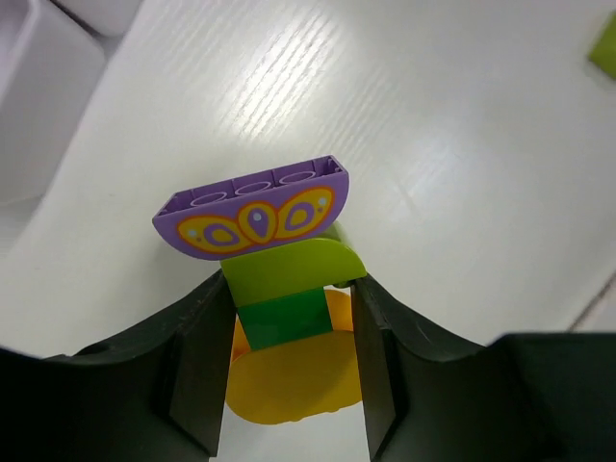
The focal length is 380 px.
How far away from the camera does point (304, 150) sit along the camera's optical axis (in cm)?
22.0

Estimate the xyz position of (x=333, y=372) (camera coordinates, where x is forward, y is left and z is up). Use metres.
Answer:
(0.140, -0.008, -0.052)

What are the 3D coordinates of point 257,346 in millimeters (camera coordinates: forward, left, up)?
(134, 19, -41)

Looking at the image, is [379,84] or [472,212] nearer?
[379,84]

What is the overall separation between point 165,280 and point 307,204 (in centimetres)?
14.0

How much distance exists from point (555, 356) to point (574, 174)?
0.273 metres

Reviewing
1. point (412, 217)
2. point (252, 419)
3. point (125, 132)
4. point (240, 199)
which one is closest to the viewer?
point (240, 199)

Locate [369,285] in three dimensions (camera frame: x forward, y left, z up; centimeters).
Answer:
(12.4, -1.9, -1.8)

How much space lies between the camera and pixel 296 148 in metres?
0.219

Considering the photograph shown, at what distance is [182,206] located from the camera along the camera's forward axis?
0.440ft

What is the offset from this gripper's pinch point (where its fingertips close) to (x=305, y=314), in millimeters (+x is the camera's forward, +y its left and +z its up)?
(-17, -5, -10)

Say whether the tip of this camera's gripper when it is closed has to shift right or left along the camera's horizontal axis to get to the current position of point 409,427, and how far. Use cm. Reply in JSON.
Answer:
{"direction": "right", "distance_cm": 2.4}

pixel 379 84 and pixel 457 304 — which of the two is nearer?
pixel 379 84

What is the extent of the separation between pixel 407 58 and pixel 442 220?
0.332ft

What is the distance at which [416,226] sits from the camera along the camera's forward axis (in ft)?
0.789

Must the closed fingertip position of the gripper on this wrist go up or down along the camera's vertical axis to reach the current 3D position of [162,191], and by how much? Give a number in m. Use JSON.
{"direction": "up", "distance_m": 0.041}

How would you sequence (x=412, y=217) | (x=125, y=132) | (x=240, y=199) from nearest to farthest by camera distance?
(x=240, y=199), (x=125, y=132), (x=412, y=217)

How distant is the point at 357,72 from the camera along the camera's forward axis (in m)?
0.216

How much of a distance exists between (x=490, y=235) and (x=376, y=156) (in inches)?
3.78

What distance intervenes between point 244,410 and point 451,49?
22.1 centimetres

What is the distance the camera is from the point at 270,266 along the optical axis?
0.413 feet

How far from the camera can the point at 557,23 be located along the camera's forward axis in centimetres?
23.0

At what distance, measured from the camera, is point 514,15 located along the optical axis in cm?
22.4

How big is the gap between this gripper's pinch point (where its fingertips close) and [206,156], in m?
0.102

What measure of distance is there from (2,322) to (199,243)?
0.174 m

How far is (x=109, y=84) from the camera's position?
197 mm

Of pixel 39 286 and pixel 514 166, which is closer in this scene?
pixel 39 286
